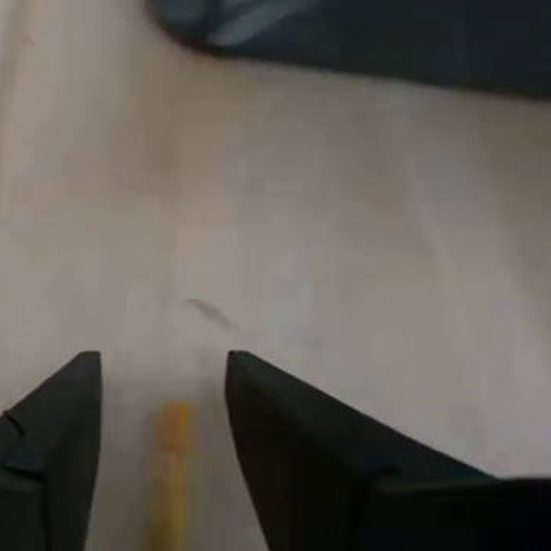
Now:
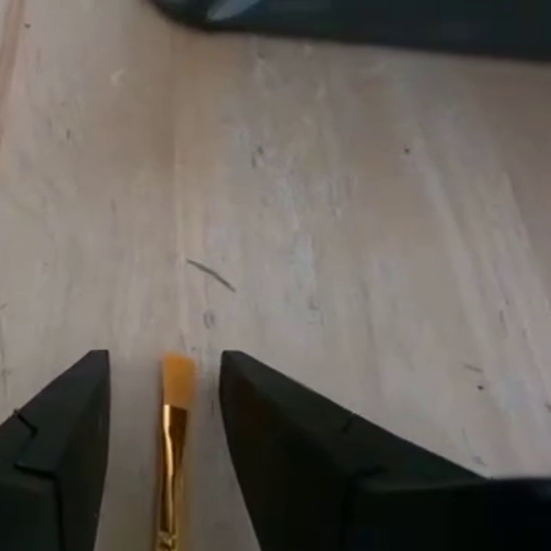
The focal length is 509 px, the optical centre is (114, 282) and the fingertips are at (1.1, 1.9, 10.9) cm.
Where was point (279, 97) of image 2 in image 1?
[283, 127]
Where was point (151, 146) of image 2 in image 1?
[152, 175]
